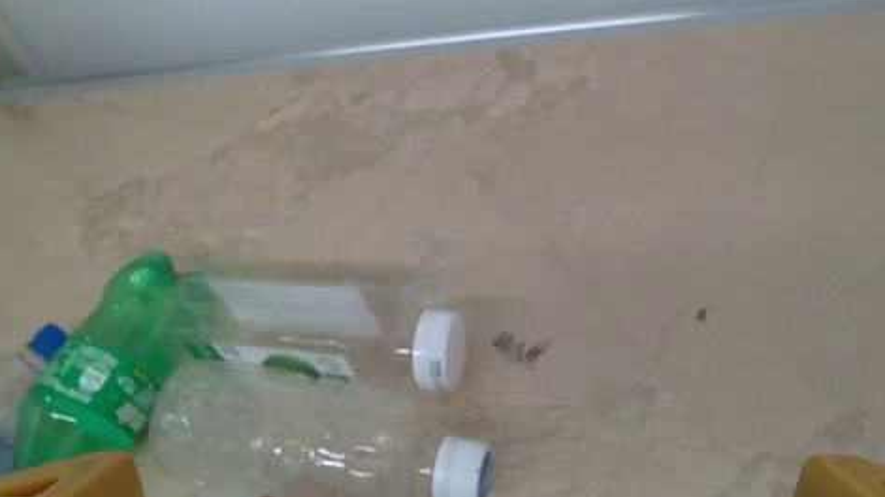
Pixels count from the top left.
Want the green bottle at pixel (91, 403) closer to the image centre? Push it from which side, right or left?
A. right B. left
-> B. left
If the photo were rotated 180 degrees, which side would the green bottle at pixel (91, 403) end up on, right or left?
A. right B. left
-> A. right
